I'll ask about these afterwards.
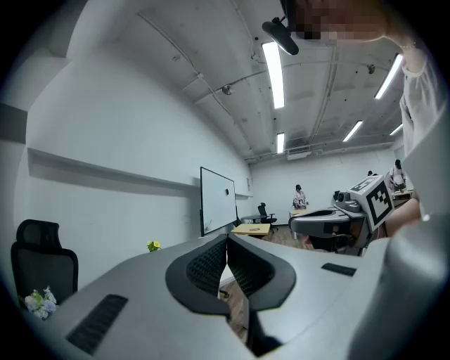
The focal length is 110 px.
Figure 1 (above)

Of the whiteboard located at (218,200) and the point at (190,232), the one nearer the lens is the point at (190,232).
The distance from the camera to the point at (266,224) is 206 centimetres.
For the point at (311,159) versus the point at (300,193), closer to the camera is the point at (300,193).
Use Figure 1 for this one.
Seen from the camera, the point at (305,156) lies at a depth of 426 centimetres.
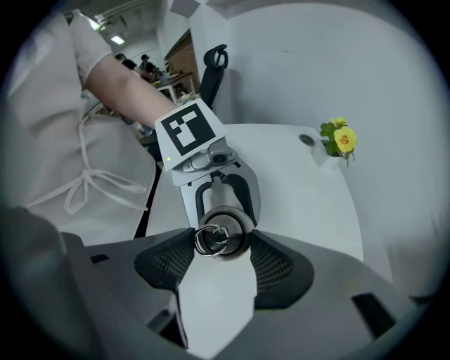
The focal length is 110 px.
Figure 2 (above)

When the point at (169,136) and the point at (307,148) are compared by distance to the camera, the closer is the point at (169,136).
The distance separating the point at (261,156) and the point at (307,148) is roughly 19 centimetres.
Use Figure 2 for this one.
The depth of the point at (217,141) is 13 centimetres.
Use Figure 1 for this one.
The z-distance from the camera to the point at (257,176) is 535 centimetres.
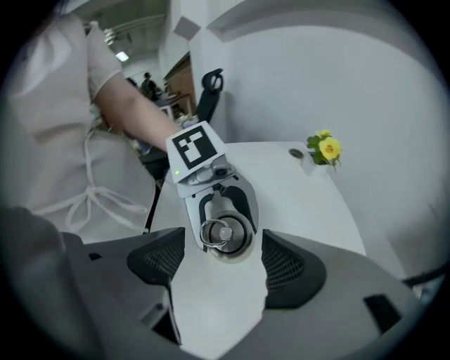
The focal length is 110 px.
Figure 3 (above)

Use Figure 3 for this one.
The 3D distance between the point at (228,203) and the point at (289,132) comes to 59 centimetres.
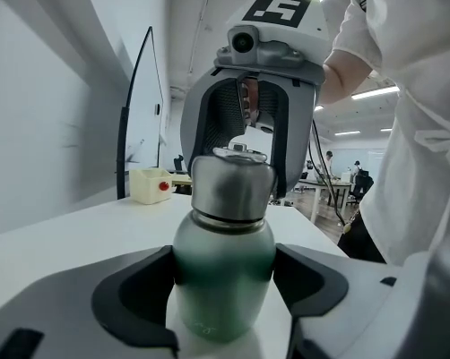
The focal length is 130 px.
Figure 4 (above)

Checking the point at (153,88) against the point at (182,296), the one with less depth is the point at (182,296).
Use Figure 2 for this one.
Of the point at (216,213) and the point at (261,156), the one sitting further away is the point at (261,156).
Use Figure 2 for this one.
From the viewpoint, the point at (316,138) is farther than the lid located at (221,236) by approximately 26 centimetres.
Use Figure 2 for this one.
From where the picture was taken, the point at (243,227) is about 9 centimetres away.
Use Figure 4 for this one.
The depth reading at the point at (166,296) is 8 centimetres.
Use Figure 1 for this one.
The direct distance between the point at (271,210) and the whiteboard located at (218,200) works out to 402 centimetres.
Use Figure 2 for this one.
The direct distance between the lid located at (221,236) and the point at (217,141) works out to 11 centimetres.
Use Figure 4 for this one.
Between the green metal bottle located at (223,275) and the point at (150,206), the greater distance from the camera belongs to the point at (150,206).
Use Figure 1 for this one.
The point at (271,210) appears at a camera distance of 477 centimetres.
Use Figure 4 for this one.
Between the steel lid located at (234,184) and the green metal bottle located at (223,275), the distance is 6 centimetres.
